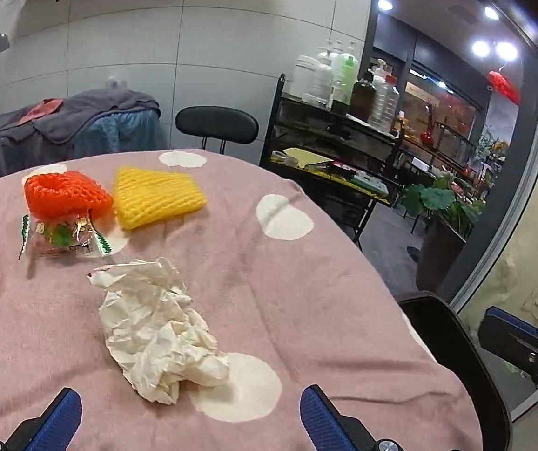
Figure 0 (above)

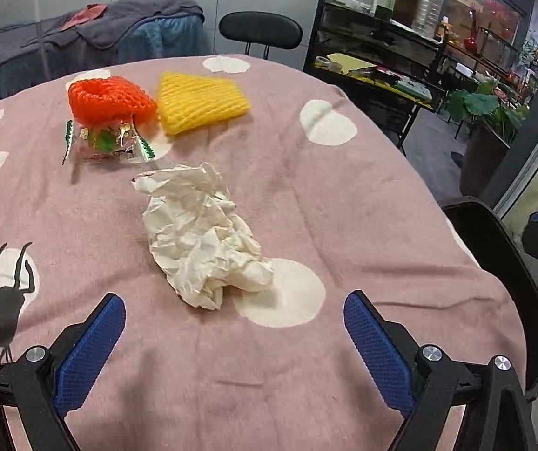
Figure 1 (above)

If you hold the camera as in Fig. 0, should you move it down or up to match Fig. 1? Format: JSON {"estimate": "down"}
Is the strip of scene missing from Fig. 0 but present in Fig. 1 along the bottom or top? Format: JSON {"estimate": "bottom"}
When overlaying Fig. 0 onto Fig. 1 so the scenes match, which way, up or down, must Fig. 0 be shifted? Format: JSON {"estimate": "up"}
